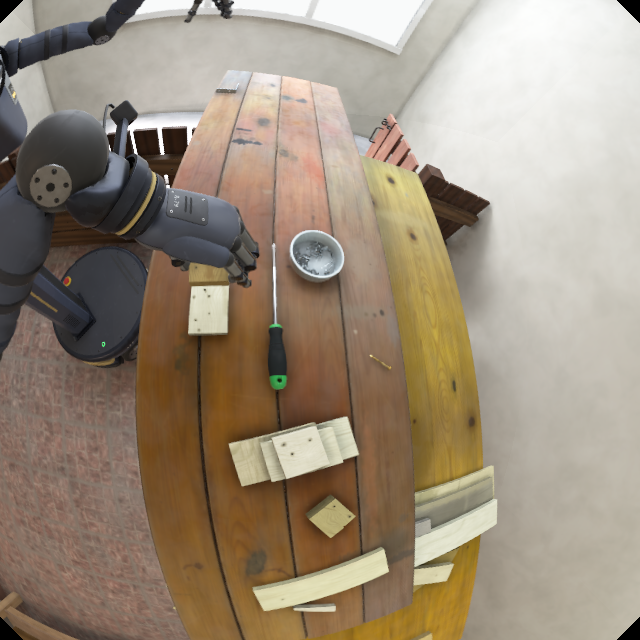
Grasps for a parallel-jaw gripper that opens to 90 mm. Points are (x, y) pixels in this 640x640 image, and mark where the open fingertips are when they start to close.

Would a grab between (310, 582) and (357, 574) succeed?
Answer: No

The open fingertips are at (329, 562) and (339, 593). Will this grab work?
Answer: Yes

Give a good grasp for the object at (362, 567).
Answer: [[318, 564], [327, 598]]

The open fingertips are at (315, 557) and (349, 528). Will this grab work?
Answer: No

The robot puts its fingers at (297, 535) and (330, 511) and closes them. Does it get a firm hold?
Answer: No

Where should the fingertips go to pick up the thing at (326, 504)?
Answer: [[311, 529], [345, 498]]

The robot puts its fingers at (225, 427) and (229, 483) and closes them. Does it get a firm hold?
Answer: No

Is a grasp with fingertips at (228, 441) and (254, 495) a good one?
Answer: No

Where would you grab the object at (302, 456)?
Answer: [[269, 426], [286, 482]]

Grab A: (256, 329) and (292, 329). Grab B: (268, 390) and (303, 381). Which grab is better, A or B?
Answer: A

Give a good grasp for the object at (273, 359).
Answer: [[257, 342], [292, 336]]

